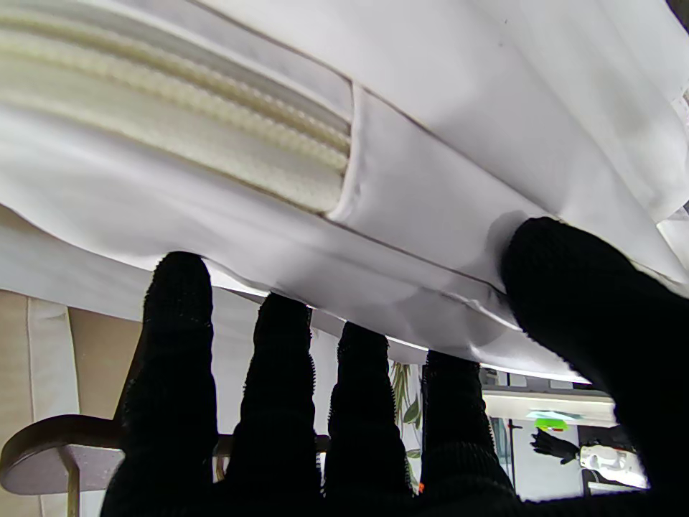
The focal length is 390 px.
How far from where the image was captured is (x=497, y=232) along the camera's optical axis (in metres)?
0.095

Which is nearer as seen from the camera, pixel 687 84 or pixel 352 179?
pixel 352 179

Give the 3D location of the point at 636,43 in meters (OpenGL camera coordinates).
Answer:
(0.090, 0.067, -0.124)

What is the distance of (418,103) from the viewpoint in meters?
0.089

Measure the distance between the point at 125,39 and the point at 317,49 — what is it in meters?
0.038

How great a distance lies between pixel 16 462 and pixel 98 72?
0.618 feet

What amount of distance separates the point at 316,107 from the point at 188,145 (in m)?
0.028

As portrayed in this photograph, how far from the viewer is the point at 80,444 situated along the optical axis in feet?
0.591

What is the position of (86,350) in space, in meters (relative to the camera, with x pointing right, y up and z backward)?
(-0.246, -0.088, -0.361)

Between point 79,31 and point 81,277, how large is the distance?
371mm

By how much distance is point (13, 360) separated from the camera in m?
0.308

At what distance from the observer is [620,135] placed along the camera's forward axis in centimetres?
14.0

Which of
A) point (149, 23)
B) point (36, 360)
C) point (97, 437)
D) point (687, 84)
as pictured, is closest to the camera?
point (149, 23)

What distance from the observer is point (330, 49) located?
0.082 metres

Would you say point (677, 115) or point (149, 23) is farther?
point (677, 115)

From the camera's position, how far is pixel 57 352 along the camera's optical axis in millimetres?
337

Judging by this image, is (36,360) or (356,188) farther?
(36,360)

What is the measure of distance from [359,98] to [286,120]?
0.017m

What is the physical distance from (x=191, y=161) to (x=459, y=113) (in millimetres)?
61

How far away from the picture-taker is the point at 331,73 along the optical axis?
0.273ft

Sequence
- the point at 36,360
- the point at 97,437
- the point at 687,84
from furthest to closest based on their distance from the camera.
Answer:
the point at 36,360
the point at 97,437
the point at 687,84

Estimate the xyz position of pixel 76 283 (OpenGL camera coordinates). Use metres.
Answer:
(-0.261, -0.025, -0.367)

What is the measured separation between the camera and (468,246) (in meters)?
0.097
